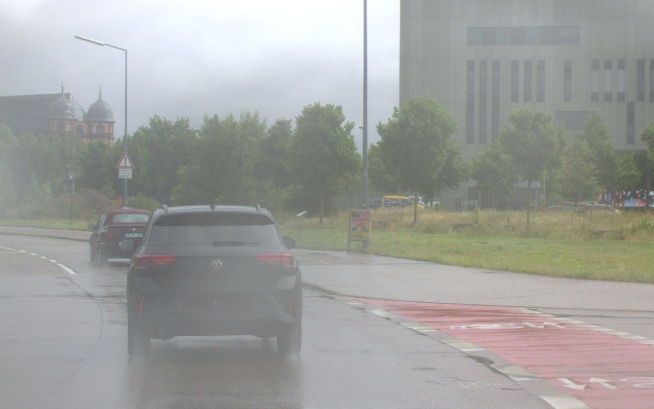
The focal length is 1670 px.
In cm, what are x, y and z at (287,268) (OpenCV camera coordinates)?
(-38, 61, 1604)

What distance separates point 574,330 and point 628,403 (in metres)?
7.49

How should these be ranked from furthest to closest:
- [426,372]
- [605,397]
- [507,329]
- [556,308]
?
1. [556,308]
2. [507,329]
3. [426,372]
4. [605,397]

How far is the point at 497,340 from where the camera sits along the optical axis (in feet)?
62.8

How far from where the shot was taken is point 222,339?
16.0m

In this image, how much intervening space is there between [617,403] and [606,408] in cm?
48

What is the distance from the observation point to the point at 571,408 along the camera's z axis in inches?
492

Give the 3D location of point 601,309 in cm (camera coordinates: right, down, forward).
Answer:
(399, 151, 2425)

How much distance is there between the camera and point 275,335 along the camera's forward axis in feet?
52.7

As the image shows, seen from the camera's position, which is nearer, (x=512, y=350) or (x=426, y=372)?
(x=426, y=372)

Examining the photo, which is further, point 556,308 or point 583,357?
point 556,308

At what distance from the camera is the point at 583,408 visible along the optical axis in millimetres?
12592

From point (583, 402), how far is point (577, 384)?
1.40 meters

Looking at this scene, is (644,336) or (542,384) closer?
(542,384)

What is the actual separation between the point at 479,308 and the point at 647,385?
11.0 metres

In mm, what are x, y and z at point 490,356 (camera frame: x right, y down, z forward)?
(1680, 1547, 17085)

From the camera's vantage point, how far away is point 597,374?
15234 mm

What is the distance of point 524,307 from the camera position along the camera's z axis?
81.4 feet

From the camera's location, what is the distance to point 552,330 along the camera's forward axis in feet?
67.2

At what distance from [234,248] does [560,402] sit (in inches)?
169

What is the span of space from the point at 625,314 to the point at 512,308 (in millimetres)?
2054

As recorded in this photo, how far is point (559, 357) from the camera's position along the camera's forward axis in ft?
54.8

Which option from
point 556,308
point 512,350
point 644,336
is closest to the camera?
point 512,350
